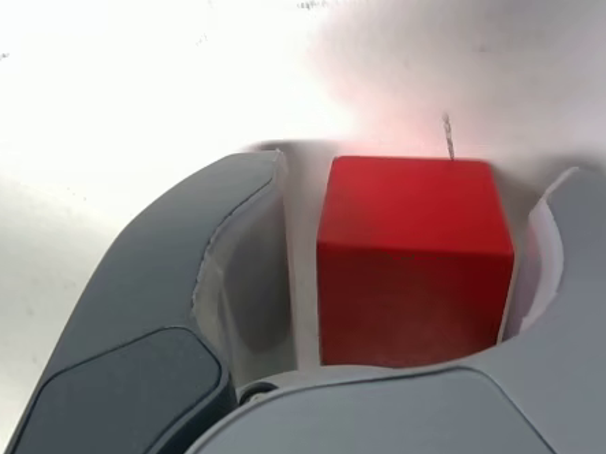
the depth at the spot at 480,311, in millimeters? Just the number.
113
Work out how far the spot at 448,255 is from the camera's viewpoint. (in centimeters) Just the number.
10.8
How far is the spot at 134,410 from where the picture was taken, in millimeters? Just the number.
65
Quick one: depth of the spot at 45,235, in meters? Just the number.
0.176
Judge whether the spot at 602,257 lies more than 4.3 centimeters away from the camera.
Yes
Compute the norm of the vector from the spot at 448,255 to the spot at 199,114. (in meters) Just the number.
0.075
